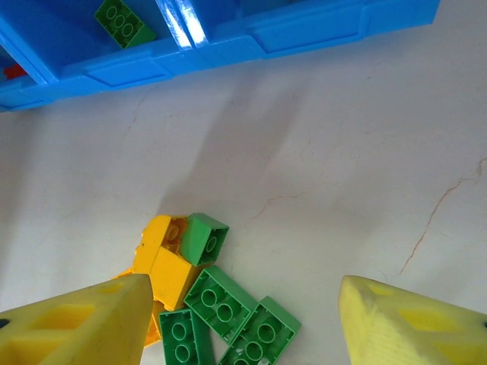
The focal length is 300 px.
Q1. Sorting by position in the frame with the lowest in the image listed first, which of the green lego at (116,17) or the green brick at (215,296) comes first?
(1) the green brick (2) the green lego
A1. 1

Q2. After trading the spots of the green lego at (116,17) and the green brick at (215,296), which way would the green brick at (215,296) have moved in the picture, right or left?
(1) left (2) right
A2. 1

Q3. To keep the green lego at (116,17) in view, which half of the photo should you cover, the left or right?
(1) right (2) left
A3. 1

